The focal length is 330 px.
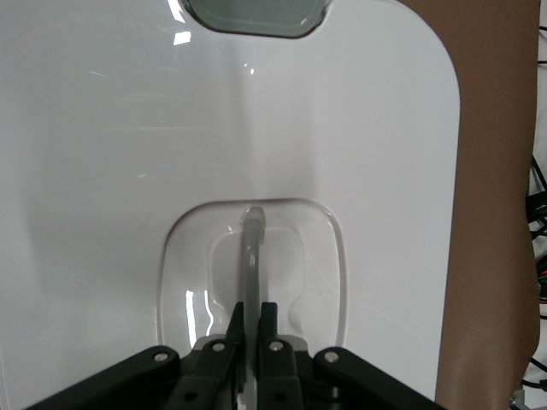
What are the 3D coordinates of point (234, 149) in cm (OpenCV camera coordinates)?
(-1.9, -2.7, 15.1)

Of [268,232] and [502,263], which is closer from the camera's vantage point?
[268,232]

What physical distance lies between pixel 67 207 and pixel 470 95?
406mm

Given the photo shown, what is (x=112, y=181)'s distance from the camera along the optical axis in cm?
14.2

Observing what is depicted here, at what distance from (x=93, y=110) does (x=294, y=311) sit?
0.430ft

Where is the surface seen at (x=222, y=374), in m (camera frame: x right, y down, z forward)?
(-0.016, 0.049, 0.098)

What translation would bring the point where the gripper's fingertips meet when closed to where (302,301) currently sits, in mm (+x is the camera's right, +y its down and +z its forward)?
(24, -13, 9)

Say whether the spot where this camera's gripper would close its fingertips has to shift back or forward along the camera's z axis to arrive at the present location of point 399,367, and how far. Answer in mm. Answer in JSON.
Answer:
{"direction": "forward", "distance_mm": 29}

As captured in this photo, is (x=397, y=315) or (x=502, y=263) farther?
(x=502, y=263)

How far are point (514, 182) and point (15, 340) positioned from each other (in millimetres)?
484

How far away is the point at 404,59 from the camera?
0.156 m

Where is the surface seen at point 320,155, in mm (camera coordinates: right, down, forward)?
(21, -26, 162)

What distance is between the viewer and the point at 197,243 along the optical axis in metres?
0.156

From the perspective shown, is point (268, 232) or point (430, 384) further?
point (430, 384)

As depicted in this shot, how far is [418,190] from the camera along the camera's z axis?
0.585 ft

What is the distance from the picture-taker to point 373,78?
15.7 cm

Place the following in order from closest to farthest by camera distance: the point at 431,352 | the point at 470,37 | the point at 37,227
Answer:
the point at 37,227 < the point at 431,352 < the point at 470,37

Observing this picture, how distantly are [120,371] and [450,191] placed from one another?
0.177 metres

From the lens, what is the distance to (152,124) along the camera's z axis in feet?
0.462

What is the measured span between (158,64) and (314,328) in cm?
14.9

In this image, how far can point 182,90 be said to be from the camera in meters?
0.140

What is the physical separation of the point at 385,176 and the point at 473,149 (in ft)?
0.898

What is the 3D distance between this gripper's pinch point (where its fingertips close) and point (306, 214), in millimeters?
65

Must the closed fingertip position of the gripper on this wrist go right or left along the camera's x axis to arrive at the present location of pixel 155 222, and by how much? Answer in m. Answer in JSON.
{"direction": "left", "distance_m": 0.045}

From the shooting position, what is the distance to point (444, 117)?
0.168m

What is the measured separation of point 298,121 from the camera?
6.13 inches

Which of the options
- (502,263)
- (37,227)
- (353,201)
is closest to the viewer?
(37,227)
